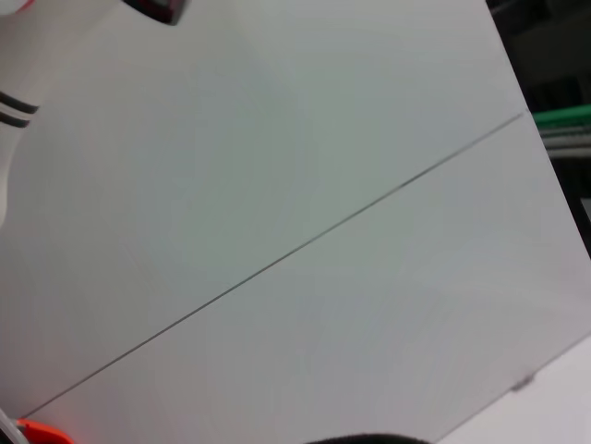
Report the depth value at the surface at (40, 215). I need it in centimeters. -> That's 73.5 centimeters.
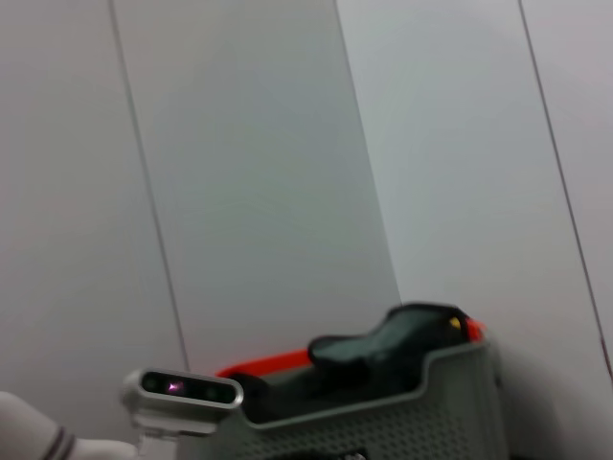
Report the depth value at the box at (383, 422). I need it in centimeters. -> That's 61.0 centimeters.
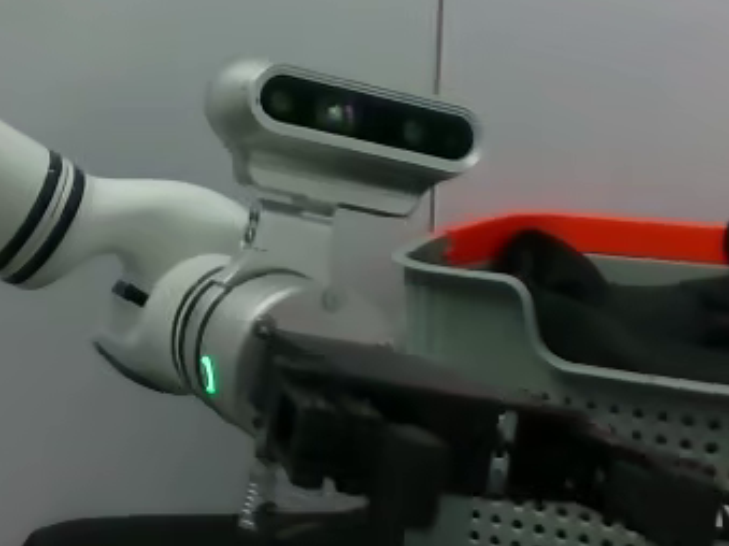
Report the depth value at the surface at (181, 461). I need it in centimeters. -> That's 83.1 centimeters.
